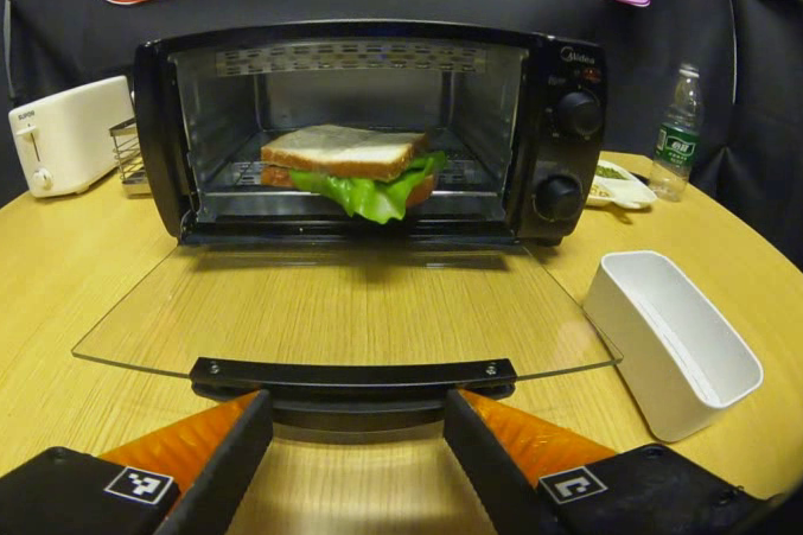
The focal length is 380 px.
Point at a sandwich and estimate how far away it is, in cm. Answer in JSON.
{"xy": [364, 166], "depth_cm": 24.5}
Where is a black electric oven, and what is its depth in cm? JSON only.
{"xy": [496, 89], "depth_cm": 27.1}
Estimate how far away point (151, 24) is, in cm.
49.5
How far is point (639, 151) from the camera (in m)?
0.656
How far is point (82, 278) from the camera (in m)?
0.262
